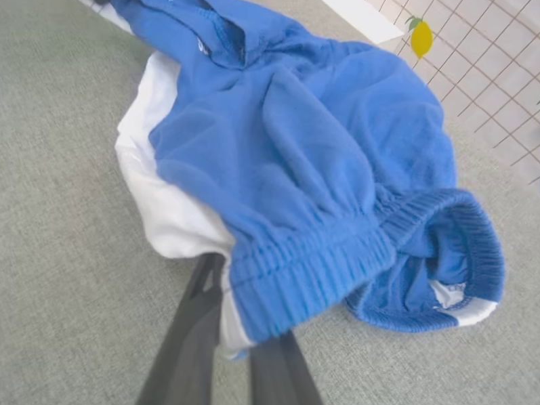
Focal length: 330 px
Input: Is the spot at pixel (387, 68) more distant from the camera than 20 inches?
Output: No.
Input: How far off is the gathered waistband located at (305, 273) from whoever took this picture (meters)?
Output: 0.080 meters.
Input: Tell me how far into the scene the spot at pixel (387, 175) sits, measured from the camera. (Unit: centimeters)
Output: 16.7 centimeters.
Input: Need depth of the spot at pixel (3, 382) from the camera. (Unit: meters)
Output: 0.123 meters.
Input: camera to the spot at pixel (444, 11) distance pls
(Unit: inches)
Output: 28.3 inches.
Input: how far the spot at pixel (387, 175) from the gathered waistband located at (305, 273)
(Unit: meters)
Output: 0.103 meters.
